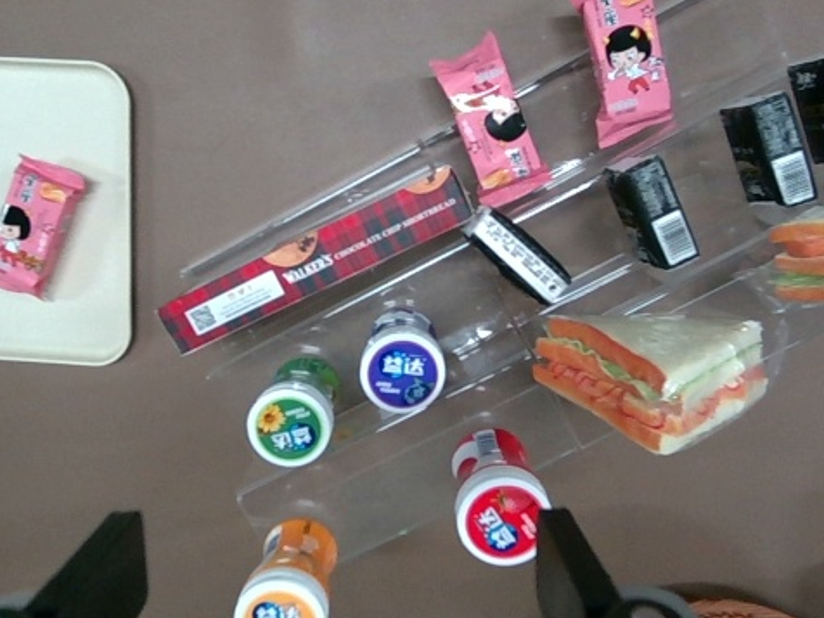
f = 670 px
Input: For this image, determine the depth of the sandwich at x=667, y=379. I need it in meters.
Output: Close to 0.332 meters.
